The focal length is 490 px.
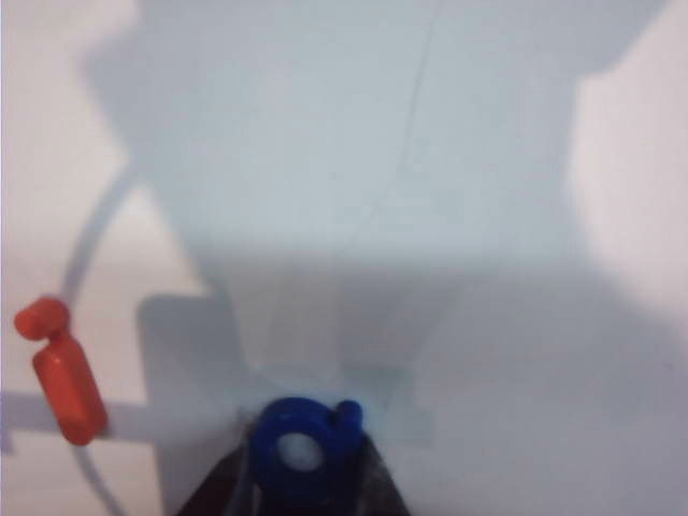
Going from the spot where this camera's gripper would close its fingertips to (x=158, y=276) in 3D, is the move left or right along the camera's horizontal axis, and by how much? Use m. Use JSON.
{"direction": "left", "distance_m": 0.028}

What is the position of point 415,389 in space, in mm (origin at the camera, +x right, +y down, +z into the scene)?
(13, 26, 97)

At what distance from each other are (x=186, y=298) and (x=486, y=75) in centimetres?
6.7

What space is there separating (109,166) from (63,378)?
0.04m

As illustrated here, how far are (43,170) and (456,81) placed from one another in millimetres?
74

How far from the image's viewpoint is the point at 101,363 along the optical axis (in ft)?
0.33

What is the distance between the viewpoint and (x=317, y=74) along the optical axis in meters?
0.08

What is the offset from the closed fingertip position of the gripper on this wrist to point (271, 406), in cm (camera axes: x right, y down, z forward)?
(-0.7, -0.7, 0.3)

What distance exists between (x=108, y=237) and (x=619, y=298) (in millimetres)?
93

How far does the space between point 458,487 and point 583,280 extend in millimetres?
51

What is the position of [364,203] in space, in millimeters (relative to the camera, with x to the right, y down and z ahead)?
(3, -9, 85)

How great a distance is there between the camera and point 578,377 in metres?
0.09

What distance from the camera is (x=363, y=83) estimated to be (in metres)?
0.08

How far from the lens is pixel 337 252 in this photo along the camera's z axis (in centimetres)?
8.9

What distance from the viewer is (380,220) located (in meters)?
0.09

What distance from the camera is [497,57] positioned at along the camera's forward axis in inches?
2.98

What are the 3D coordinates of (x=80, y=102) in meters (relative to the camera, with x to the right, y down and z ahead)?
(-0.046, -0.026, 0.084)

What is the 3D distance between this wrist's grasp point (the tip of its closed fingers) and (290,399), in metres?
0.009

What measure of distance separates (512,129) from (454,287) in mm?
29

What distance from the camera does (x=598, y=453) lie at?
9.8 centimetres

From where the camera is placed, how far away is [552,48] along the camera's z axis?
75mm
